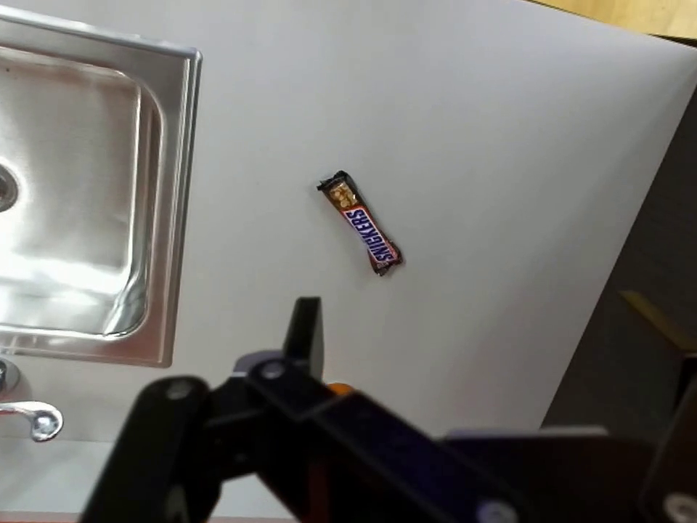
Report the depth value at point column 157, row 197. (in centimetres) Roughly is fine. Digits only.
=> 56
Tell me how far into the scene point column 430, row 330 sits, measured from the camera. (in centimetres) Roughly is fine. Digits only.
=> 67
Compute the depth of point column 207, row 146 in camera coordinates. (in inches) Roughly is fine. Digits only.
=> 21
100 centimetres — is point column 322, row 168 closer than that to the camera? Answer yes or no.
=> yes
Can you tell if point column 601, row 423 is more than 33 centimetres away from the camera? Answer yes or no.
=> yes
